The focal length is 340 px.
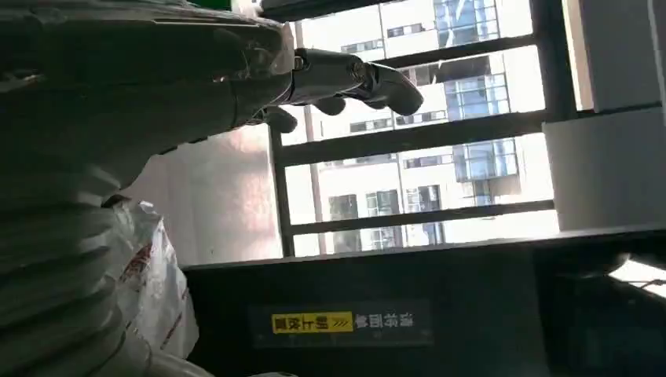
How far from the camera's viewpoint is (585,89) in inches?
62.49

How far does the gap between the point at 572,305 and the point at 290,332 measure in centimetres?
29.0

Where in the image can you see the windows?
(425, 133)

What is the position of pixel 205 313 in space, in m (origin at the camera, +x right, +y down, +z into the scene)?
(-0.162, 0.150, 0.404)

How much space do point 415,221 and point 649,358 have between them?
1531mm

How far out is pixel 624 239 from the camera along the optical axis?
314mm

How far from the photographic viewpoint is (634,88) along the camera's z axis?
1.510 meters

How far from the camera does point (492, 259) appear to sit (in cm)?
33.7

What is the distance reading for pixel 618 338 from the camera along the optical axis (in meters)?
0.306

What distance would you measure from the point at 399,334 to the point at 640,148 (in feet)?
5.798

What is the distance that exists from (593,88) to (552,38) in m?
0.327

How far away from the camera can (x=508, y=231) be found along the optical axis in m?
1.807

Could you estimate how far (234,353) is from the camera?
392 mm

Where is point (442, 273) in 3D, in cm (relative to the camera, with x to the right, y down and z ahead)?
(10.7, 8.7, 34.7)

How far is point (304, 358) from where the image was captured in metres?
0.374

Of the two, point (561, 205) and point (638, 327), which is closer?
point (638, 327)

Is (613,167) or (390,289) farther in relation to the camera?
(613,167)
